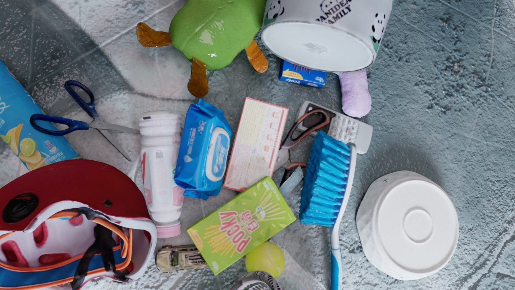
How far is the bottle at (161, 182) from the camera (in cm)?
58.9
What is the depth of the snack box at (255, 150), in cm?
62.5
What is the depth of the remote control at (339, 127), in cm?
69.0
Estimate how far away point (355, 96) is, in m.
0.678
